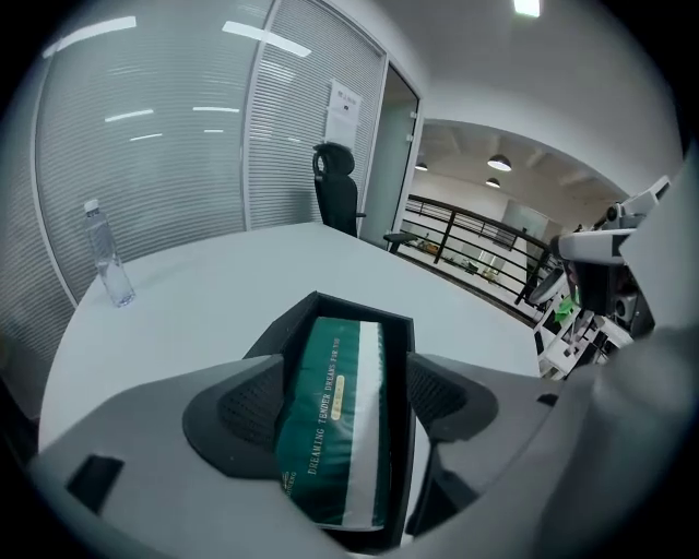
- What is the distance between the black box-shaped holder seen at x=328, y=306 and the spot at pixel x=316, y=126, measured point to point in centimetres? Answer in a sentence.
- It comes to 122.8 cm.
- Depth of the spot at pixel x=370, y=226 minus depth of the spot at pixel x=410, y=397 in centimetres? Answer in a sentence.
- The spot at pixel x=370, y=226 sits 202.8 cm further back.
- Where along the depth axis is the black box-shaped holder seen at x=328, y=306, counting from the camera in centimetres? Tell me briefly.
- Roughly 19.3 cm from the viewpoint.
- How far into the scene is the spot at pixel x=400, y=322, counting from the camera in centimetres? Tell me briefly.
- Looks like 17.9 cm.
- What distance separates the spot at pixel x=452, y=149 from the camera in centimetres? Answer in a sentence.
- That's 317.8 cm.
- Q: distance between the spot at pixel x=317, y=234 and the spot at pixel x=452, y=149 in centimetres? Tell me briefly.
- Best guess: 496.1 cm.
